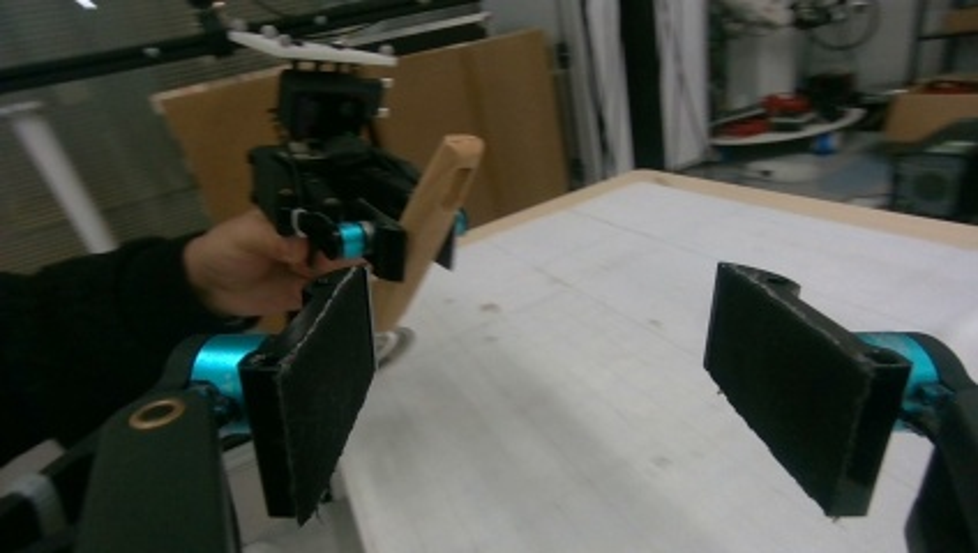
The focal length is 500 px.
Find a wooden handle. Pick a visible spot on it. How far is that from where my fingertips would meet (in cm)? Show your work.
Where the fingertips would meet: at (528, 305), depth ≈ 11.2 cm
Wooden handle: at (439, 192), depth ≈ 18.3 cm
Ahead = object depth − fingertip depth = 18.3 − 11.2 = 7.1 cm
Right of the fingertips ≈ -2.7 cm
Down from the fingertips ≈ -3.7 cm
Distance = √(ahead² + right² + down²) = √(7.1² + (-2.7)² + (-3.7)²) = 8.4 cm
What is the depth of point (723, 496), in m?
0.254
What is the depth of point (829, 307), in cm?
37.4
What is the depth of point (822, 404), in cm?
7.1
